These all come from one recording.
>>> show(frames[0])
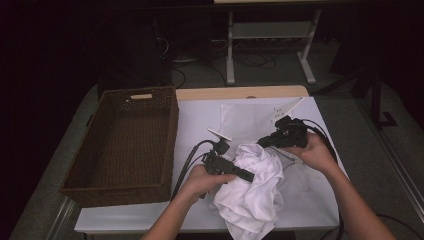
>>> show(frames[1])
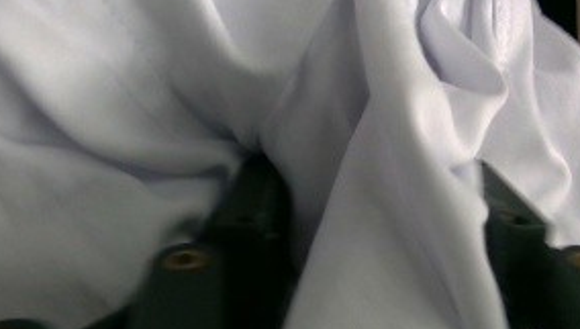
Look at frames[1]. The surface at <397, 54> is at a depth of 3.0 inches.
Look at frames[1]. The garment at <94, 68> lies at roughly 3.5 inches from the camera.
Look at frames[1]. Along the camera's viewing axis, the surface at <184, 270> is 2.7 inches out.
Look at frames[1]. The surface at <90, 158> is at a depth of 3.6 inches.
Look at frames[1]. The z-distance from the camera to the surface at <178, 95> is 3.6 inches.
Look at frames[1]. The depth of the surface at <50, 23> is 3.4 inches.
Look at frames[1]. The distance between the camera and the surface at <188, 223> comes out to 3.7 inches.
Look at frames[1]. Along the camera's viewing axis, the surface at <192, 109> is 3.6 inches out.
